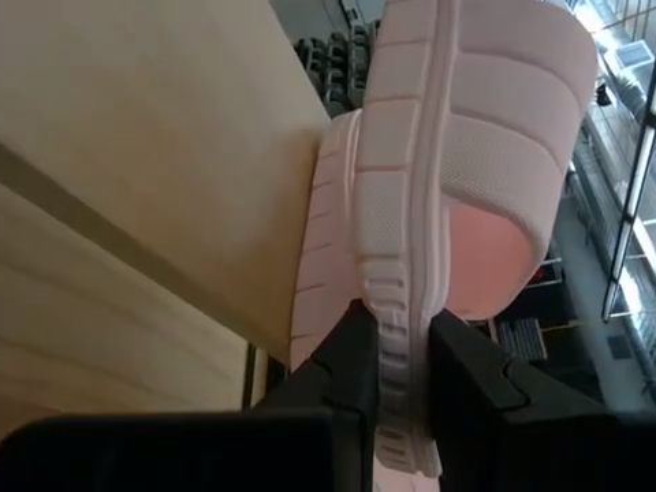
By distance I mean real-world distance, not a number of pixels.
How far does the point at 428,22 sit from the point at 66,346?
25.7 centimetres

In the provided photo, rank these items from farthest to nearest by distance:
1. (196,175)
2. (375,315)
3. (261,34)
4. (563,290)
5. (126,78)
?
(563,290), (261,34), (196,175), (126,78), (375,315)

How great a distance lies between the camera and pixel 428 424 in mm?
92

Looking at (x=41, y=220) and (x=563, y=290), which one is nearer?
(x=41, y=220)

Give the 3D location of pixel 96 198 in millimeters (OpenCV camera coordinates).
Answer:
(-57, -12, 114)

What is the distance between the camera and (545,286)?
15.309ft

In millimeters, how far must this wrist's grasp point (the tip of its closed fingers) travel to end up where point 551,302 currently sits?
5091

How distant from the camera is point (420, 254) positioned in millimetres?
93

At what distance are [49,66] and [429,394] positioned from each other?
0.374 feet

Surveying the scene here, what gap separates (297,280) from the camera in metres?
0.207

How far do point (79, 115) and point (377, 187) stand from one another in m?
0.077

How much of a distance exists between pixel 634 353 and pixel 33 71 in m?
5.261

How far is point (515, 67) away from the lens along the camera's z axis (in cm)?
9.9

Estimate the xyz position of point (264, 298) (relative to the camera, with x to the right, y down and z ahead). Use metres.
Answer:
(-0.025, 0.021, 0.178)

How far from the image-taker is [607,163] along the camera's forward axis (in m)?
4.461

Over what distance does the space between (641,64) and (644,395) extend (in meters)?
3.209

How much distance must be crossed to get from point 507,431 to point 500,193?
0.059 meters

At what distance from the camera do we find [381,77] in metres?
0.101

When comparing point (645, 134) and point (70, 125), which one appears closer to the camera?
point (70, 125)

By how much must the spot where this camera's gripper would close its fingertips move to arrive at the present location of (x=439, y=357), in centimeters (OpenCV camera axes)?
(0.4, 0.1, -2.7)

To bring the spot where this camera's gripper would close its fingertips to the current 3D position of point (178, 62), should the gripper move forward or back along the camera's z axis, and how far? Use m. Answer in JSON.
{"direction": "forward", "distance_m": 0.048}

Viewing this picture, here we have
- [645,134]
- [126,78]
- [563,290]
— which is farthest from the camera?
[563,290]

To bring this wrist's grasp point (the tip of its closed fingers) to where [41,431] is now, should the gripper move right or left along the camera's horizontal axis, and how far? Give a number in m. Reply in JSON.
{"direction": "left", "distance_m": 0.040}

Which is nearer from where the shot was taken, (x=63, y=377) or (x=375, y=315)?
(x=375, y=315)

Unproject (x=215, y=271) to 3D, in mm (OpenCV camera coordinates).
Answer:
(-38, 9, 153)

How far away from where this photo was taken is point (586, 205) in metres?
4.735

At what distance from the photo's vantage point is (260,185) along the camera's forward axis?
0.196 metres
